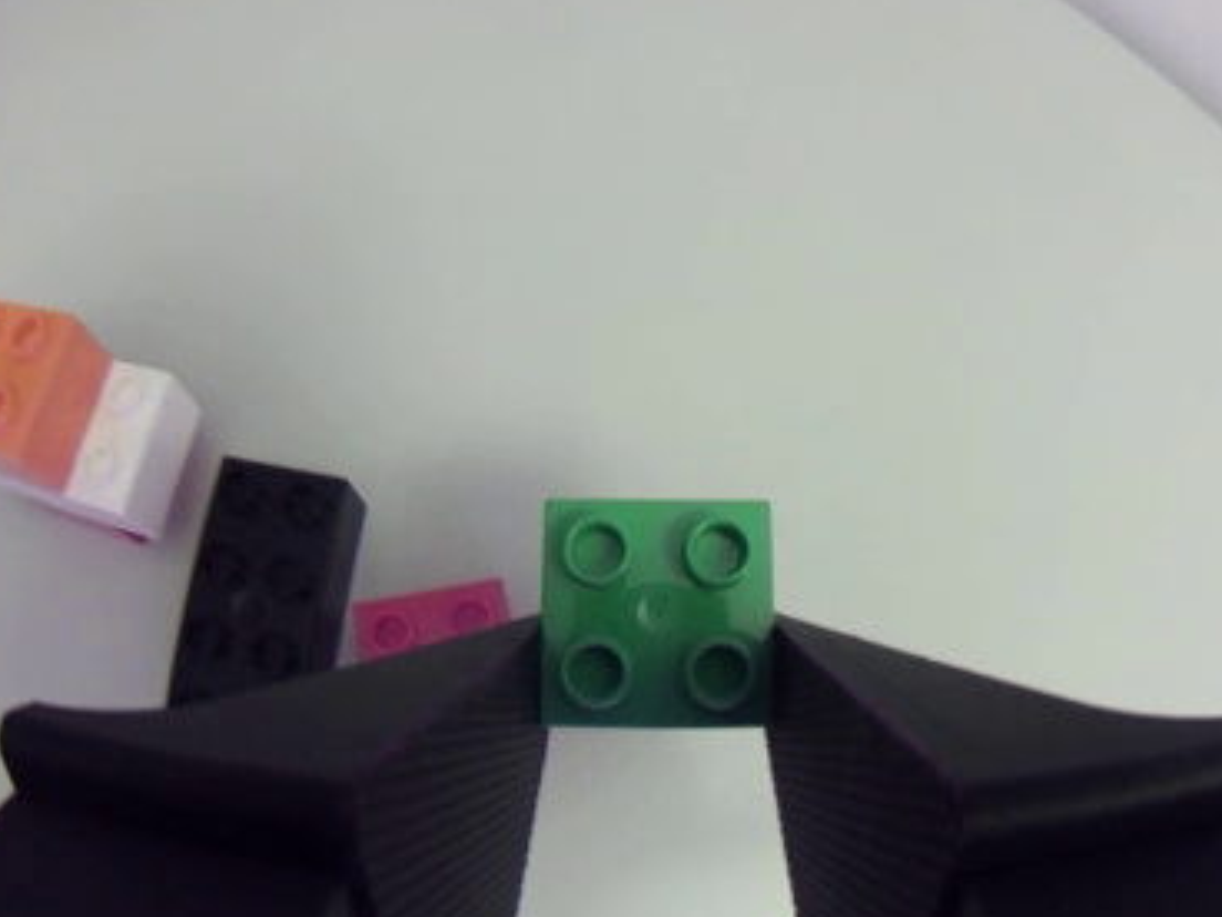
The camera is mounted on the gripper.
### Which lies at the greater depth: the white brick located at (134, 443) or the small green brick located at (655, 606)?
white brick

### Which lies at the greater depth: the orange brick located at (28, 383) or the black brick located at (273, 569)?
black brick

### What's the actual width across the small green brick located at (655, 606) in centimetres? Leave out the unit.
3.1

